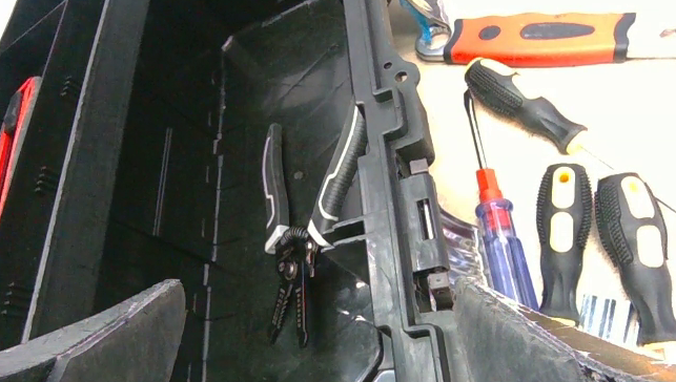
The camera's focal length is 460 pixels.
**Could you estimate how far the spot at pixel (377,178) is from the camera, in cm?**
18.7 cm

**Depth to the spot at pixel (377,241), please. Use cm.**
17.6 cm

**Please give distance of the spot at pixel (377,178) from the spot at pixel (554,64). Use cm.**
16.9 cm

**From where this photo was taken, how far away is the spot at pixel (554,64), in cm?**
28.6 cm

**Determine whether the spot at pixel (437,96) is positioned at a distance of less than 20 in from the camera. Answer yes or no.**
yes

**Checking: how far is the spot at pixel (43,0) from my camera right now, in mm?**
388 mm

